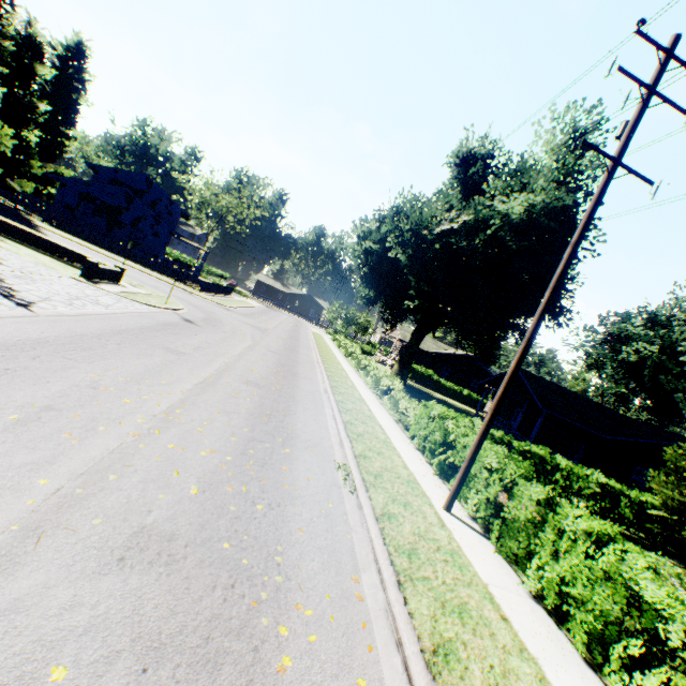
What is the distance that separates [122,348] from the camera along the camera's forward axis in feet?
30.9

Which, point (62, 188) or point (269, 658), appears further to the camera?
point (62, 188)

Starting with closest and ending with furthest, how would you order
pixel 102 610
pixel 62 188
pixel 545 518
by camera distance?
pixel 102 610
pixel 545 518
pixel 62 188

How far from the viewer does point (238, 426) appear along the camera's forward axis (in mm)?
7934

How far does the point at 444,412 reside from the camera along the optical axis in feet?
43.5

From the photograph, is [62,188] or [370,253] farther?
[62,188]

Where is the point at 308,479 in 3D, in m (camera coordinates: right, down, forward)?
(-0.71, 2.77, 6.95)

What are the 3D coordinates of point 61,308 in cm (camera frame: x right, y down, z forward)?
(-852, -106, 1039)

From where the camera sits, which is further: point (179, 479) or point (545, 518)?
point (545, 518)

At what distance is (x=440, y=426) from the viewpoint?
38.2 feet

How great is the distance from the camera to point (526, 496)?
7.19 metres

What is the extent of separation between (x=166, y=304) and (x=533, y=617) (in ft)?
63.3

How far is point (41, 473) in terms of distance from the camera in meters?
4.14

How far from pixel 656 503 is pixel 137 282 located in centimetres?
3020

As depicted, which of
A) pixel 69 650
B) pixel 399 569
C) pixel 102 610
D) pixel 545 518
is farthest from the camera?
pixel 545 518

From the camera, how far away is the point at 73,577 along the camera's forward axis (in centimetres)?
317

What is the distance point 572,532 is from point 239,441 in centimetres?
650

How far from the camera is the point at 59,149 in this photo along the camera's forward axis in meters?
53.0

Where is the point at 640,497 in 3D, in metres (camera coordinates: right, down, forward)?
(12.67, 6.60, 14.61)

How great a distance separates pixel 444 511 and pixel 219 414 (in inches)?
229

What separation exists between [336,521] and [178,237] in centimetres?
4166

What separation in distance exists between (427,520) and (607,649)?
325cm

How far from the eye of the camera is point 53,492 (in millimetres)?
3957
